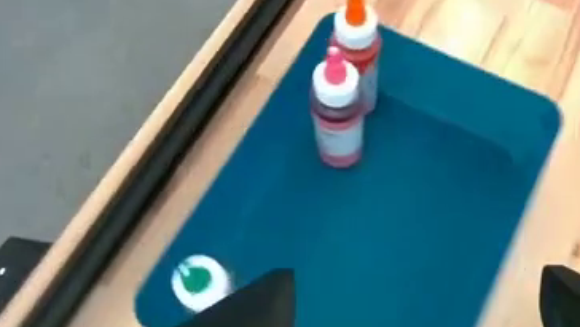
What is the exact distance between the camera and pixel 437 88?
39.1cm

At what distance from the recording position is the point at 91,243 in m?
0.389

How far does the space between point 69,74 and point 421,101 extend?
4.207ft

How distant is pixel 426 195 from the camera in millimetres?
387

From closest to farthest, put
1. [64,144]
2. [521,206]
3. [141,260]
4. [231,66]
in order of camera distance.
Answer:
[521,206] → [141,260] → [231,66] → [64,144]

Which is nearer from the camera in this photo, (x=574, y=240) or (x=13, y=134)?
(x=574, y=240)

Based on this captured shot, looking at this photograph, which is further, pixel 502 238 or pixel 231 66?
pixel 231 66

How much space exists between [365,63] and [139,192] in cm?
19.0

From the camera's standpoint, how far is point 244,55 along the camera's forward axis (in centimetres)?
45.3

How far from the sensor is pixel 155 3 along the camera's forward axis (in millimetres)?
1563

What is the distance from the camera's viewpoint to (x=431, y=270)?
36.2 centimetres

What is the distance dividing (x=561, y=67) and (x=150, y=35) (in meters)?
1.273

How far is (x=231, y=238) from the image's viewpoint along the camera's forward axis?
385 millimetres

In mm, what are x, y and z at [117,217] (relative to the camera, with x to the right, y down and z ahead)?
(-122, 40, 393)

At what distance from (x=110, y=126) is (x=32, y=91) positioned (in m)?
0.241

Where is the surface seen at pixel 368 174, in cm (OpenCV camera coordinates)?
(6.3, 0.9, 40.1)

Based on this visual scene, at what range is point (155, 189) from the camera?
0.410 metres

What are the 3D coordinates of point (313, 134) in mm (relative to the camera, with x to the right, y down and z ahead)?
(20, -23, 421)

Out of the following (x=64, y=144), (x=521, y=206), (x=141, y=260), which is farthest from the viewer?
(x=64, y=144)

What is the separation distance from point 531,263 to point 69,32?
1478mm

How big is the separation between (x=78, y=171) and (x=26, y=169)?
128 millimetres

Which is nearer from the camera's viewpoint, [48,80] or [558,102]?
[558,102]

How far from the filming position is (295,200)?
1.309ft
